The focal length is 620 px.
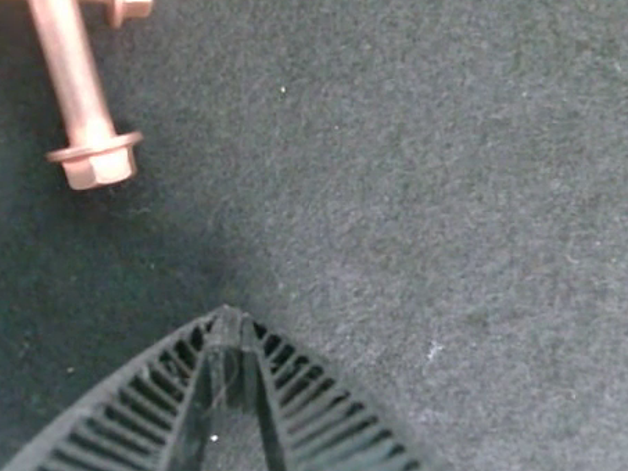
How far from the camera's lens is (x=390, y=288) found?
5.75 inches

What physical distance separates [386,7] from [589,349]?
9.4 cm

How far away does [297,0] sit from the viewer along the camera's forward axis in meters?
0.154

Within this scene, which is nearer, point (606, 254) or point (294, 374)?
point (294, 374)

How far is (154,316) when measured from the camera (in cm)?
14.3

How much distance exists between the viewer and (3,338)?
0.141 m

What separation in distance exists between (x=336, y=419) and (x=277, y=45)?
0.093 m

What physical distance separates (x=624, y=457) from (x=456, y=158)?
0.077 metres

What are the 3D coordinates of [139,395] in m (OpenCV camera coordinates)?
(-0.029, 0.027, 0.102)

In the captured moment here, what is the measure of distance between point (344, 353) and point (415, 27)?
8.1 cm

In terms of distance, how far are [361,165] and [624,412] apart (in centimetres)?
8.1

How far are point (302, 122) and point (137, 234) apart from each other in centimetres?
4.8

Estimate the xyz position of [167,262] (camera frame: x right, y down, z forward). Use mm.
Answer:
(-34, 6, 145)

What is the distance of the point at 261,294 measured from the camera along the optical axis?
14.5 cm

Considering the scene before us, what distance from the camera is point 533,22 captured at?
15.6 centimetres

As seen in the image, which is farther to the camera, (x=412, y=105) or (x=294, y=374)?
(x=412, y=105)

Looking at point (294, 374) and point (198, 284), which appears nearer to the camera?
point (294, 374)

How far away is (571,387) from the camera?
14.5cm

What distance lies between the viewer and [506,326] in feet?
0.479

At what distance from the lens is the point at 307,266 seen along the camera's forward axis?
14.6cm

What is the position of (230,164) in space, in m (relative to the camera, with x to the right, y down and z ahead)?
(-0.020, -0.017, 0.148)
